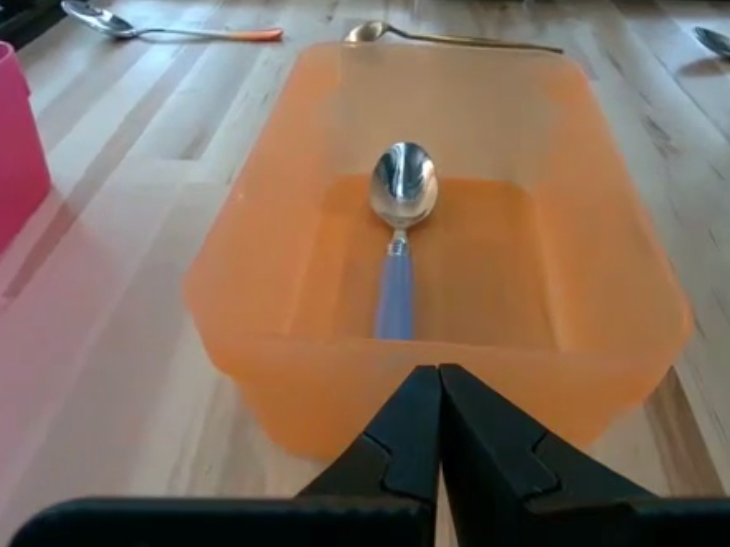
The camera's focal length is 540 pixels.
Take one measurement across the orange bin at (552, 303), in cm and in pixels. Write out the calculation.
Real size ≈ 13.0 cm
Opposite edges: (197, 257), (652, 233)
Size in pixels = √((652 - 197)² + (257 - 233)²) = 456 px
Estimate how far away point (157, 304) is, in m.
0.223
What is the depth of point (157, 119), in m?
0.336
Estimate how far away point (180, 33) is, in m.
0.440
